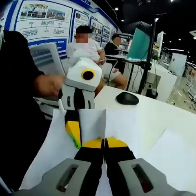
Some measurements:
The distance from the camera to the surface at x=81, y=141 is 0.134 m.
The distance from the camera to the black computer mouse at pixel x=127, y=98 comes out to 0.339 m.
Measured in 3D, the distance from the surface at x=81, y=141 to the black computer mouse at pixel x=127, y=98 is 0.264 m.
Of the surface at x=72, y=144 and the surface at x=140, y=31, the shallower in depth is the surface at x=72, y=144.
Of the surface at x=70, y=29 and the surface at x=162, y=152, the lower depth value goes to the surface at x=162, y=152.
